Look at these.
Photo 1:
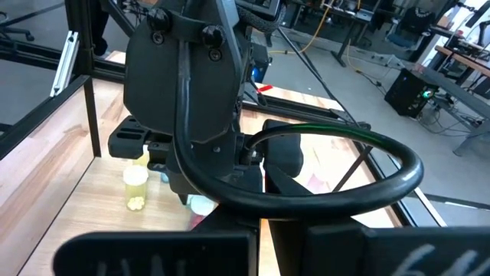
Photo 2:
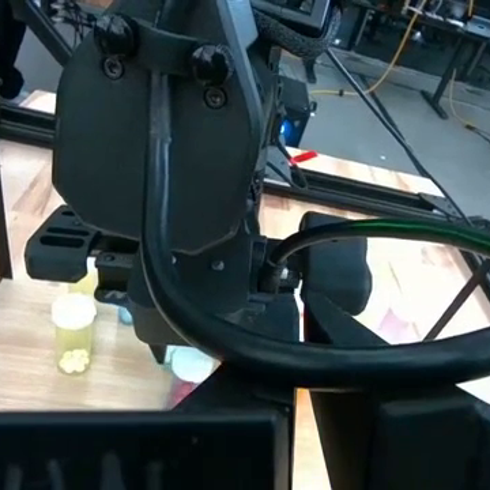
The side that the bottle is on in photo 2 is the left.
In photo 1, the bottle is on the left.
